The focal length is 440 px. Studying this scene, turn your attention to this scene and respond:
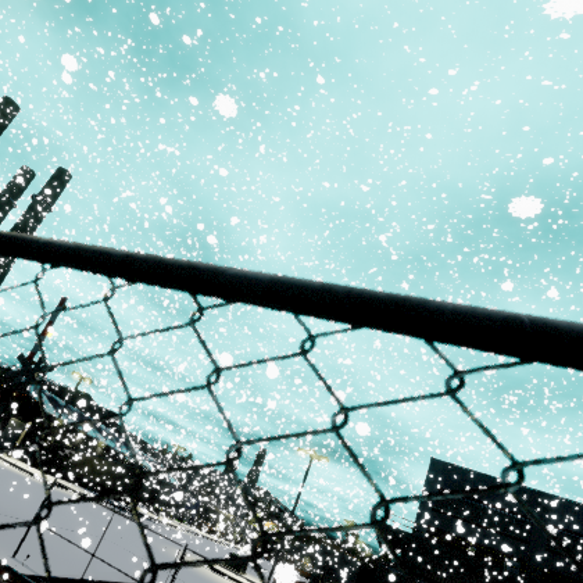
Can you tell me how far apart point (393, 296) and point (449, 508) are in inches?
1691

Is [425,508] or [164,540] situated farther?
[425,508]

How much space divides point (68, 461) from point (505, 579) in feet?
141

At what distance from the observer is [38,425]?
1875 inches

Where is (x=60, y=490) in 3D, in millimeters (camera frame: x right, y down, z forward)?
(-19306, 16559, 32968)

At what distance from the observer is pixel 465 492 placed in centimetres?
38

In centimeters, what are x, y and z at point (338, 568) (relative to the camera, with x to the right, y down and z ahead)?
(456, 2780, 4227)

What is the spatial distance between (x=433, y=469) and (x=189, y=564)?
43.2m

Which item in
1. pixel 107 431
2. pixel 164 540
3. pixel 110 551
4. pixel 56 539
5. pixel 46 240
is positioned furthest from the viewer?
pixel 107 431

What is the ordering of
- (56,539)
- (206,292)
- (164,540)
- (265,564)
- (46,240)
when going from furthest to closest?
(265,564) → (164,540) → (56,539) → (46,240) → (206,292)

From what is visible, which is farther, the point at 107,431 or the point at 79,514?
the point at 107,431

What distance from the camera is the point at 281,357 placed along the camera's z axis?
49 centimetres

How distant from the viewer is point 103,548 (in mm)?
15623

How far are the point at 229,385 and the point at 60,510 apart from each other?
1968 cm

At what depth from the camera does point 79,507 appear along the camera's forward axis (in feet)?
91.6

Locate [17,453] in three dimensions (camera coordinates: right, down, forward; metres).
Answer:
(-3.60, 2.11, 5.17)

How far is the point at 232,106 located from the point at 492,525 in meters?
42.1

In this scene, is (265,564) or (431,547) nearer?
(431,547)

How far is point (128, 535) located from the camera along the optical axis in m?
25.4

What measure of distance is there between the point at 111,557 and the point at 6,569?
8.04 metres

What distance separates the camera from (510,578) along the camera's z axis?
33.4 m

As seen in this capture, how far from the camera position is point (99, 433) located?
51.9 m

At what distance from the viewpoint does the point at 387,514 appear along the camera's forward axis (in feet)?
1.24
